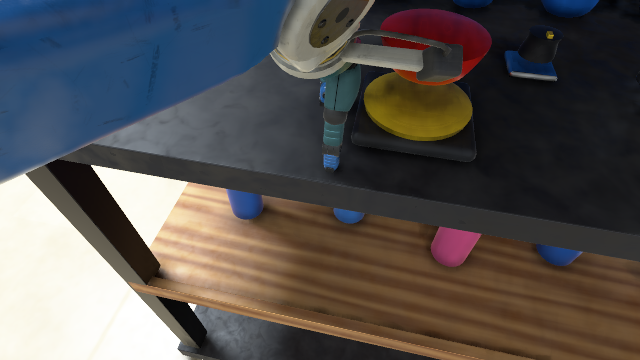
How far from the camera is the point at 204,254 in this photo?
74.8 cm

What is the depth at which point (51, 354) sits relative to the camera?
1054 mm

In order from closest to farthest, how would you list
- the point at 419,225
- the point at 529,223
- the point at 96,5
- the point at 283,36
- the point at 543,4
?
the point at 96,5 → the point at 283,36 → the point at 529,223 → the point at 543,4 → the point at 419,225

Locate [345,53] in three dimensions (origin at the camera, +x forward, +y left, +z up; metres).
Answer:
(0.240, -0.017, 0.085)

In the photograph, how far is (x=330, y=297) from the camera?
0.690m

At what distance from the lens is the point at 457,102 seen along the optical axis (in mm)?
390

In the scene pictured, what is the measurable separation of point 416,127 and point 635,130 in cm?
26.6

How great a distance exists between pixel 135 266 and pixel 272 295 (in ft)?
0.836

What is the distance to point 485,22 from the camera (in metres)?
0.578

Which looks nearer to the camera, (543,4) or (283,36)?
(283,36)

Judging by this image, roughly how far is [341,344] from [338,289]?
0.411m

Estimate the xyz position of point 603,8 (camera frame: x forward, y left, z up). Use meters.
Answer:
(0.615, -0.487, 0.295)

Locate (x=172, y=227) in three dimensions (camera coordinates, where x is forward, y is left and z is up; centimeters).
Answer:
(79.1, 32.6, -10.5)

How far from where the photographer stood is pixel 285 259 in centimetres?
74.2

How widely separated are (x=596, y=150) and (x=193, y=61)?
43.0cm

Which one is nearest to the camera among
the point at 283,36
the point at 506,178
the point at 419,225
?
the point at 283,36

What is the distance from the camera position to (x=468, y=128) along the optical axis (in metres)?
0.382

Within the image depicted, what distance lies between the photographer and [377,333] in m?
0.637

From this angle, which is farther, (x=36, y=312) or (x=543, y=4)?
(x=36, y=312)

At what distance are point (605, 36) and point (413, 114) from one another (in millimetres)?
413

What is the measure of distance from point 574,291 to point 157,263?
32.56 inches

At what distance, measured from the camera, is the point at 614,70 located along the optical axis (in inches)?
19.28

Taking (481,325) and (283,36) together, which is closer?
(283,36)
